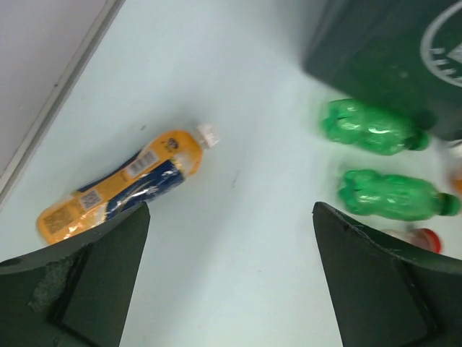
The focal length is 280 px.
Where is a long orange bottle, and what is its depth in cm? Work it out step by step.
Location: (108, 194)
Edge pixels: (45, 240), (213, 131)
Apparent size = √((213 − 45)² + (240 − 131)²) = 200 px
Real size ≈ 21.0 cm
Depth = focal length × real size / apparent size = 280 × 21.0 / 200 = 29.4 cm
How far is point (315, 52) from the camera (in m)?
0.363
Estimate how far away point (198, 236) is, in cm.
36.2
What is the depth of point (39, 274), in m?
0.067
